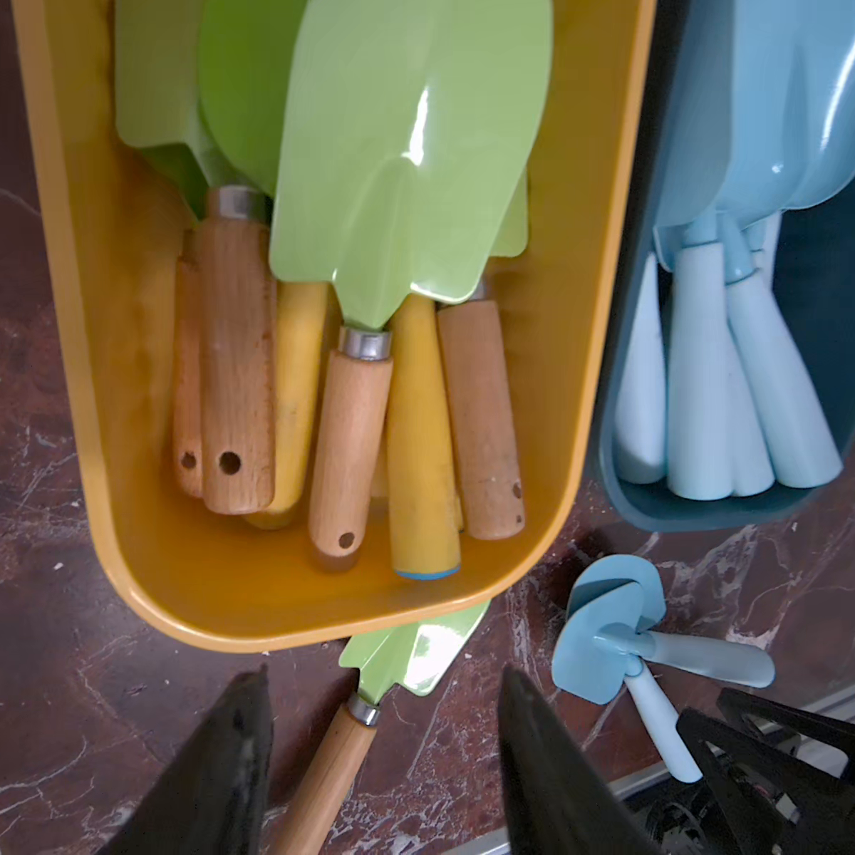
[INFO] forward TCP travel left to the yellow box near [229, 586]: 0.064 m
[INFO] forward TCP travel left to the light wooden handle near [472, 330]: 0.102 m
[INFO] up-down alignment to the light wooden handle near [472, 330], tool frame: Up by 0.039 m
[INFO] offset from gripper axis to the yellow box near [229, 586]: Left by 0.053 m, then down by 0.035 m
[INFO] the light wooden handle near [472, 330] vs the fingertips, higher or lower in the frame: Higher
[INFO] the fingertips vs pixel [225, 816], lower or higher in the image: Higher
